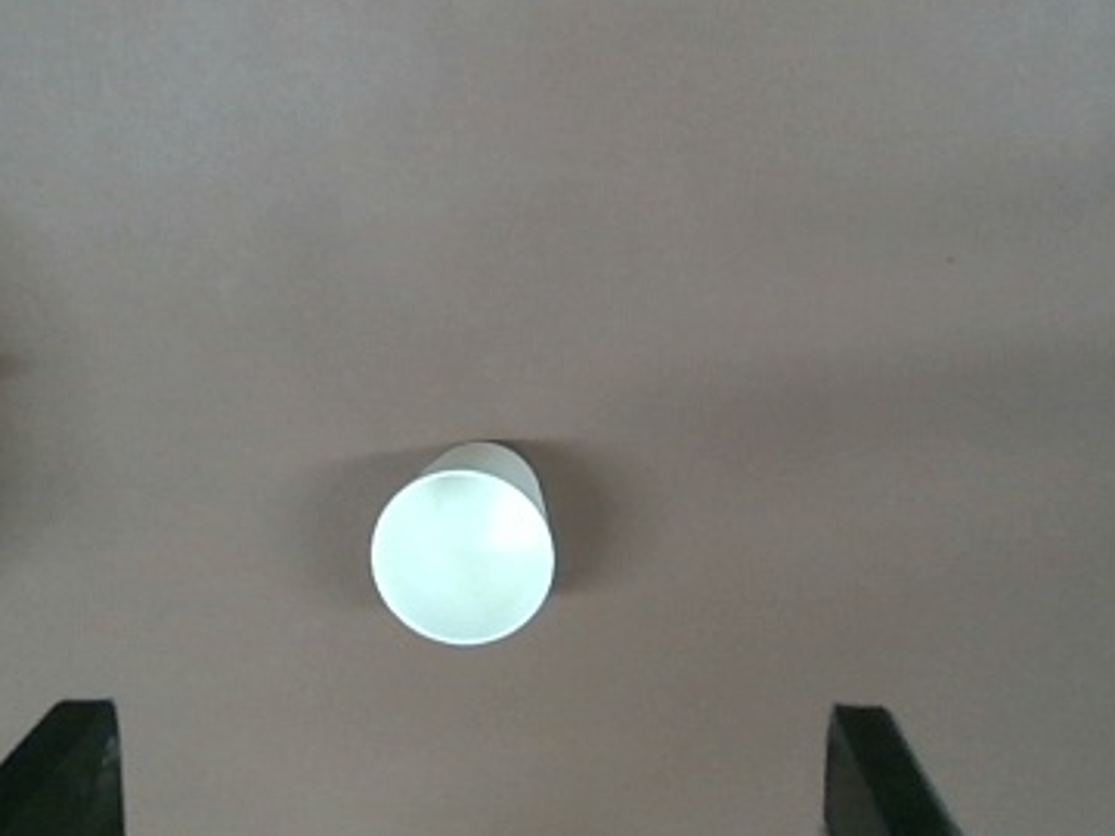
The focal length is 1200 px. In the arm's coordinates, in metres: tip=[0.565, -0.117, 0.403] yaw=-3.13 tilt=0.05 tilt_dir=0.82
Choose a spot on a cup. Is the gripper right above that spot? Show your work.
Cup: pixel (466, 537)
Where the gripper would land: (560, 337)
Gap right in the image ~ -0.039 m
Gap up in the image ~ -0.072 m
Image right, in the arm's axes = (cos(yaw), sin(yaw)) = (cos(-3.13), sin(-3.13)) = (-1.000, -0.012)
Image up, in the arm's axes = (-sin(yaw), cos(yaw)) = (0.012, -1.000)
Move = gap right * image right + gap up * image up = -0.039 * (-1.000, -0.012) + (-0.072) * (0.012, -1.000) = (0.038, 0.072) m
New position = tip + move = (0.565, -0.117) + (0.038, 0.072) = (0.603, -0.045) m
Length of the move = sqrt(0.038**2 + 0.072**2) = 0.081 m
Lined up (within 0.02 m)? 0.081 >= 0.02, so no
